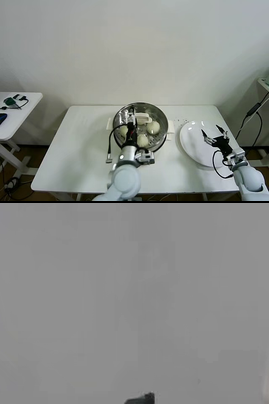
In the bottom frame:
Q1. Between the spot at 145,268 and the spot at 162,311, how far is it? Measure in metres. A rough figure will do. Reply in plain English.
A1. Taking depth into account, the spot at 162,311 and the spot at 145,268 are 0.08 metres apart.

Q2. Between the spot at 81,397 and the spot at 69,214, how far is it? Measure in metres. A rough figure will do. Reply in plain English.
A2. Taking depth into account, the spot at 69,214 and the spot at 81,397 are 0.33 metres apart.

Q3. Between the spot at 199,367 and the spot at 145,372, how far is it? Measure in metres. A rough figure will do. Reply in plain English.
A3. Taking depth into account, the spot at 145,372 and the spot at 199,367 are 0.10 metres apart.

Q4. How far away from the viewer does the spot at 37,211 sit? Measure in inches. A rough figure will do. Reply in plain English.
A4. The estimated depth of the spot at 37,211 from the camera is 24 inches.

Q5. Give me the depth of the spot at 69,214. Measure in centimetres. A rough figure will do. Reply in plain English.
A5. The spot at 69,214 appears at a camera distance of 60 centimetres.

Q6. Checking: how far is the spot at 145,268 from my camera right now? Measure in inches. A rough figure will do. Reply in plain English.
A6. The spot at 145,268 appears at a camera distance of 22 inches.

